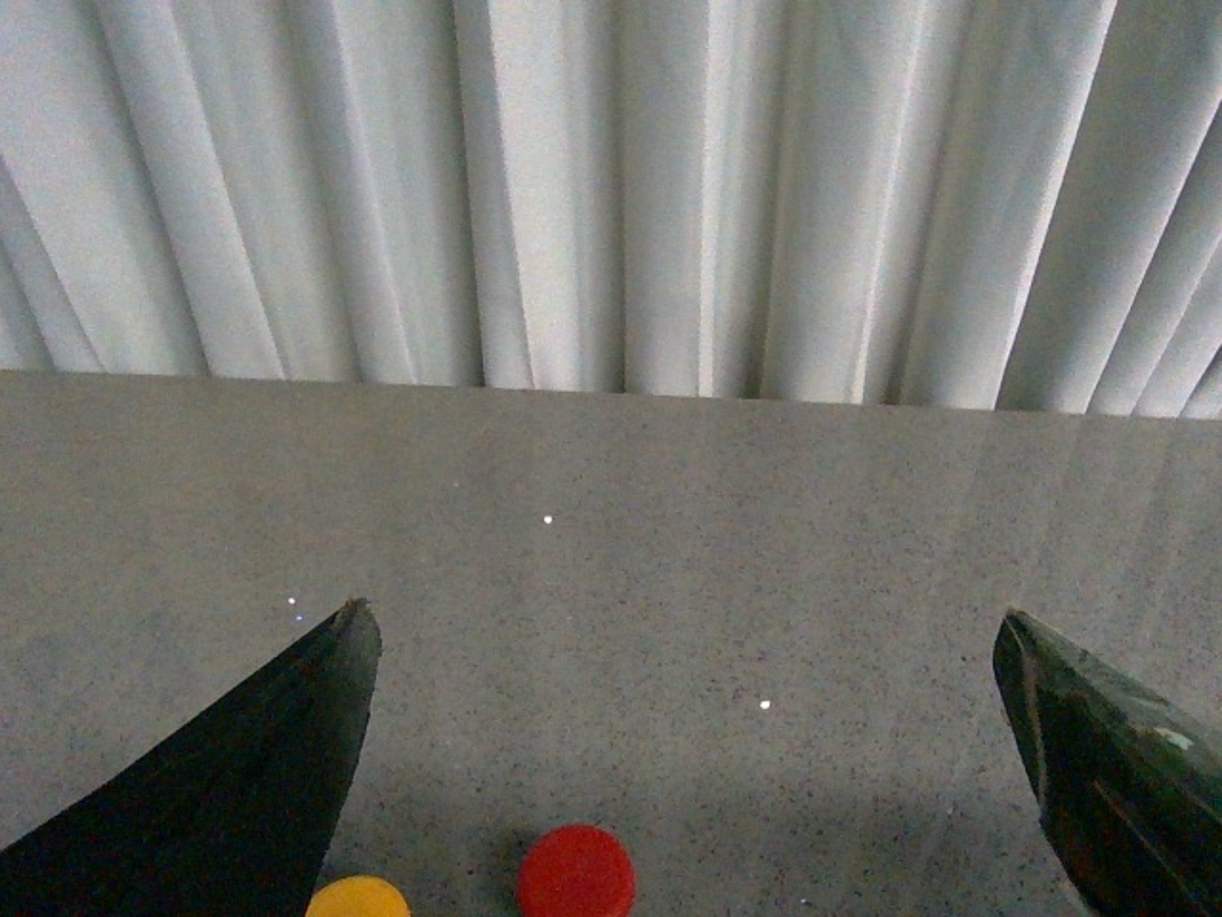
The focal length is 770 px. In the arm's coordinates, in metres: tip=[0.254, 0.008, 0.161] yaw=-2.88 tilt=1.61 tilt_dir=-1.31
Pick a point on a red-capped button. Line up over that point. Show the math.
Red-capped button: pixel (577, 874)
Spot straight below the gripper: below the image
Gap right in the image ≈ -0.015 m
Gap up in the image ≈ 0.078 m
Image right, in the arm's axes = (cos(yaw), sin(yaw)) = (cos(-2.88), sin(-2.88)) = (-0.966, -0.259)
Image up, in the arm's axes = (-sin(yaw), cos(yaw)) = (0.259, -0.966)
Move = gap right · image right + gap up · image up = -0.015 · (-0.966, -0.259) + 0.078 · (0.259, -0.966) = (0.035, -0.071) m
Goal = tip + move = (0.254, 0.008) + (0.035, -0.071) = (0.289, -0.063) m
Distance to move = √(0.035² + (-0.071)²) = 0.079 m
Already lined up (within 0.02 m)? 0.079 ≥ 0.02, so no
